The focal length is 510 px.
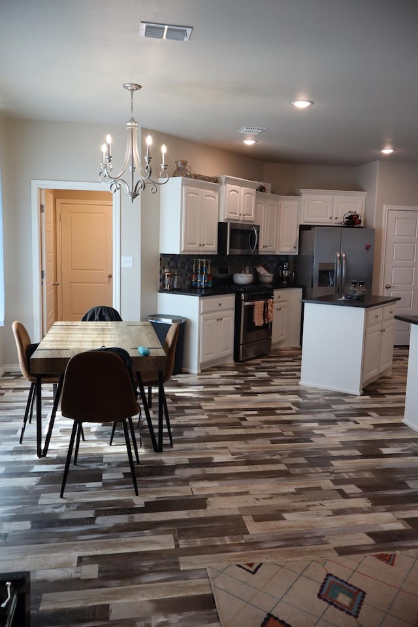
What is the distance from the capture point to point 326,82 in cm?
388

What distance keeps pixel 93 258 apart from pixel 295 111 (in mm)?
4214

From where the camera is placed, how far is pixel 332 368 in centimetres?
518

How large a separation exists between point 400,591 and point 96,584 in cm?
128

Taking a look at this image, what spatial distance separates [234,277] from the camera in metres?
6.90

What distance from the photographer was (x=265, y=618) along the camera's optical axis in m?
2.00

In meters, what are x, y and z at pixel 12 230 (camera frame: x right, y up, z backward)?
(-2.08, 0.88, -5.43)

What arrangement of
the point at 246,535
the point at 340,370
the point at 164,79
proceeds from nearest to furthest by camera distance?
the point at 246,535 → the point at 164,79 → the point at 340,370

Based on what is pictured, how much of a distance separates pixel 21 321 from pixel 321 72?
12.8ft

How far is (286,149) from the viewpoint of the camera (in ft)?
21.7

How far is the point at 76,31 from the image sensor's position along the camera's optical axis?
307 centimetres

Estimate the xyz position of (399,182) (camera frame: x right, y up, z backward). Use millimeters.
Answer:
(2734, 1881, -7359)

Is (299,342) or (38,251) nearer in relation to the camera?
(38,251)

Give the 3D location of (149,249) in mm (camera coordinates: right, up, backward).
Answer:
(-682, 735, -5852)

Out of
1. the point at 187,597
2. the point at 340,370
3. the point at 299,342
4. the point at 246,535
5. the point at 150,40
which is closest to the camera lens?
the point at 187,597

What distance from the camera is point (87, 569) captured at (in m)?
2.25

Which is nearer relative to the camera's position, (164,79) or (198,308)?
(164,79)

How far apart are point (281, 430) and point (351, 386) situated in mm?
1390

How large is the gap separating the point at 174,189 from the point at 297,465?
11.5 feet

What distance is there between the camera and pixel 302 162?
7.68 metres

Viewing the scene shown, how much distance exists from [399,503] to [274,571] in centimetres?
103

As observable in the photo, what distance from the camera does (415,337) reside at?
419cm

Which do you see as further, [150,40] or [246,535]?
[150,40]
